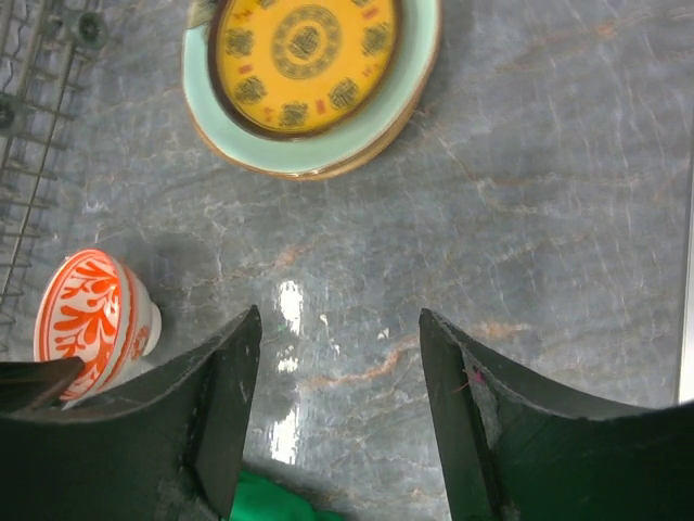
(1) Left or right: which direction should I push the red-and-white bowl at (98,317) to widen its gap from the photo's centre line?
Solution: left
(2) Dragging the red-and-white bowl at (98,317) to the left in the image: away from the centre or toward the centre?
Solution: away from the centre
